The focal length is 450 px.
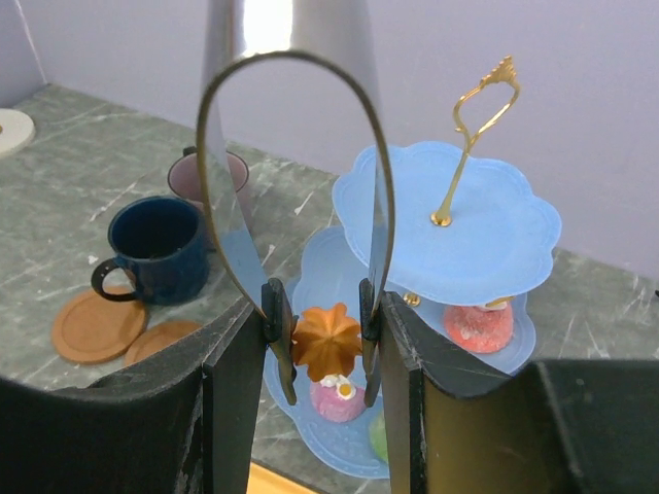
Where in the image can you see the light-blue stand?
(499,241)

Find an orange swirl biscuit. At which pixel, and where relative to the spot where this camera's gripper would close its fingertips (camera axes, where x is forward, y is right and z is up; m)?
(326, 340), offset (-0.010, 0.000, -0.011)

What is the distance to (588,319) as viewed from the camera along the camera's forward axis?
0.510m

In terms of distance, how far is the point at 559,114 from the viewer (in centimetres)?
48.0

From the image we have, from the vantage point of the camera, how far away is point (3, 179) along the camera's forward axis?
60.4 centimetres

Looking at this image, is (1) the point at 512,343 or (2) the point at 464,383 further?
(1) the point at 512,343

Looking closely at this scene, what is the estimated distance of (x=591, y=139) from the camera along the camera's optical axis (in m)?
0.482

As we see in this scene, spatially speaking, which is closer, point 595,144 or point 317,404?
point 317,404

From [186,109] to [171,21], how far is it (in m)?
0.129

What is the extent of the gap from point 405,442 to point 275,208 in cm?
52.1

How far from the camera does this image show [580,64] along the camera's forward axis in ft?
1.443

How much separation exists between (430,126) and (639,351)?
352 mm

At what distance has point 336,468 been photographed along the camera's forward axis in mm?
371

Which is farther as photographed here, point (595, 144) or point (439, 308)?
point (595, 144)

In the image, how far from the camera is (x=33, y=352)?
0.446 meters

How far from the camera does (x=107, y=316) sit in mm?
470

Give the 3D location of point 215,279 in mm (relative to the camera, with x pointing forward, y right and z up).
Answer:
(517, -130, -37)

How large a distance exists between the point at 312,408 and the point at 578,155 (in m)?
0.403

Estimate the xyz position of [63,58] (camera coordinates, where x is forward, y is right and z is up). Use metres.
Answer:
(0.734, -0.434, 0.308)
